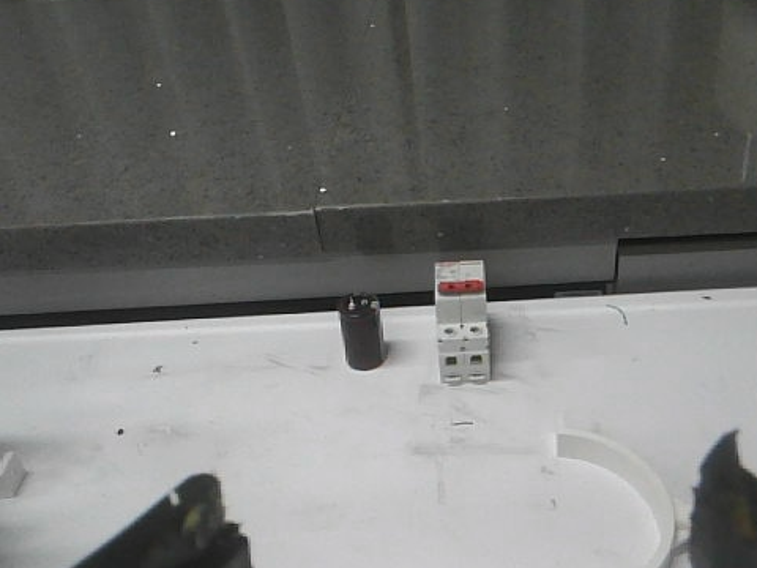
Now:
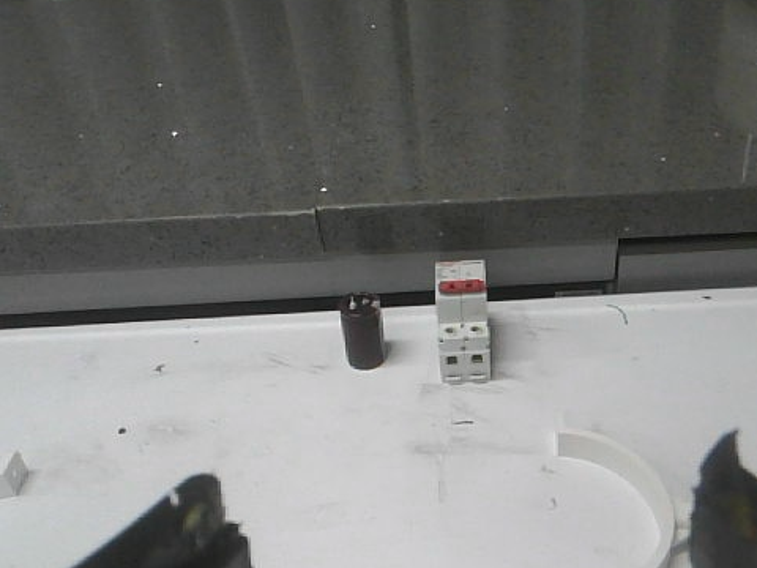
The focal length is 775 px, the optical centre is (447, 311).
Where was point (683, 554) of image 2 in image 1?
[684, 555]
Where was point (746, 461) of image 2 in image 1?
[746, 461]
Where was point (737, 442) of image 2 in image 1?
[737, 442]
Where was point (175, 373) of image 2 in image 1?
[174, 374]
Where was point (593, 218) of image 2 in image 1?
[593, 218]
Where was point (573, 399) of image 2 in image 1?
[572, 400]
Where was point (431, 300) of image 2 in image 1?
[430, 301]
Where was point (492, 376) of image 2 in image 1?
[492, 376]
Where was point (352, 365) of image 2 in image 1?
[351, 366]
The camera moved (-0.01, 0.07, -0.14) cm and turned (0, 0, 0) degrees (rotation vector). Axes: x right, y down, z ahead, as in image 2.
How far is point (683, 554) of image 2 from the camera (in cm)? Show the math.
Same point in image 1: (684, 555)
Lens distortion: small
With the camera's turn undone = (684, 555) rotated by (0, 0, 0) degrees = (684, 555)
Shift in x = 684 - 683 = 1 px, too small to triangulate
Depth ≈ 43.3 cm
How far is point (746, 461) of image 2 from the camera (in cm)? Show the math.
Same point in image 1: (746, 461)
Lens distortion: small
With the camera's turn undone = (746, 461) rotated by (0, 0, 0) degrees = (746, 461)
Shift in x = 746 - 746 = 0 px, too small to triangulate
Depth ≈ 48.2 cm
